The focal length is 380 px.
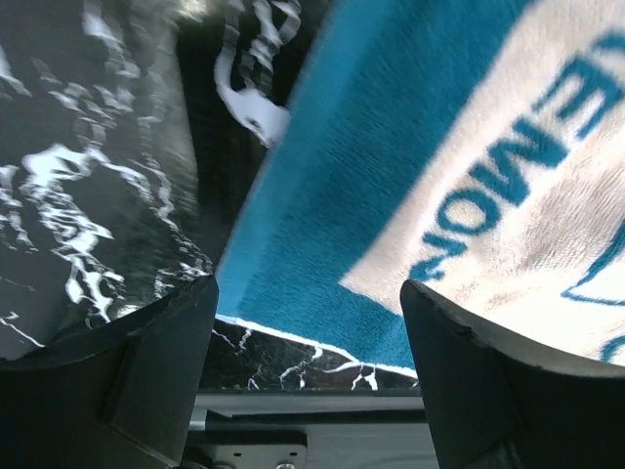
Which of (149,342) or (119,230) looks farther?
(119,230)

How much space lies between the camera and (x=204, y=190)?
0.499 feet

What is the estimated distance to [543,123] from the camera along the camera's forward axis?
0.452 ft

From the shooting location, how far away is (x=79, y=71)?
12.3 centimetres

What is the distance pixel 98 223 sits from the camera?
0.16 metres

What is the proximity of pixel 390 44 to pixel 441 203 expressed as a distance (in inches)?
2.63

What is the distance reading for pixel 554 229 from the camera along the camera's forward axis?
0.542ft

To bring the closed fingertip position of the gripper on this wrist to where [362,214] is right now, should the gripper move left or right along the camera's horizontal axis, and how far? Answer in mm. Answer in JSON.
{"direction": "right", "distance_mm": 22}

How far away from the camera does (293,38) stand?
120 mm

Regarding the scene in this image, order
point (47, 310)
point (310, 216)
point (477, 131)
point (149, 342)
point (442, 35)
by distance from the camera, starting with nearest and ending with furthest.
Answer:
point (149, 342) < point (442, 35) < point (477, 131) < point (310, 216) < point (47, 310)

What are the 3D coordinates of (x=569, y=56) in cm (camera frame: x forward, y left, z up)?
(12.4, -8.4, 6.0)

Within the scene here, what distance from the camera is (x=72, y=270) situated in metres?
0.17

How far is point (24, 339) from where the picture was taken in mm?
201

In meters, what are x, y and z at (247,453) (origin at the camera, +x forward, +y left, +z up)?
(0.284, 0.050, -0.162)

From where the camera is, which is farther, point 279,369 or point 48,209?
point 279,369

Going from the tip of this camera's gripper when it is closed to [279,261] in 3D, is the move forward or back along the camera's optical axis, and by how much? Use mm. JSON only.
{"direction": "forward", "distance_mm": 25}

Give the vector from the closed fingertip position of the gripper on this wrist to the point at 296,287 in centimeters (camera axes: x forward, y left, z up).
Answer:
(3.5, 0.7, -0.5)

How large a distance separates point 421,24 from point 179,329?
11.7 cm

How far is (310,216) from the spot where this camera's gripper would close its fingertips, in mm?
30

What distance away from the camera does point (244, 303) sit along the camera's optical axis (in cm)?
19.0

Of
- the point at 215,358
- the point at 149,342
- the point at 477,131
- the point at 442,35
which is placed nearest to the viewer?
the point at 149,342

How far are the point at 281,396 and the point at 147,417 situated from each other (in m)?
0.17

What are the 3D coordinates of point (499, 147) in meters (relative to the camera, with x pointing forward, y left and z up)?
(0.143, -0.070, 0.034)

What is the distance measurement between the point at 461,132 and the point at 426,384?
89mm

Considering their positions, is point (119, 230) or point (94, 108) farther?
point (119, 230)

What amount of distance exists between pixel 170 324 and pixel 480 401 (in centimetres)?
7.7

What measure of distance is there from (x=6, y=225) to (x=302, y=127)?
13.1 centimetres
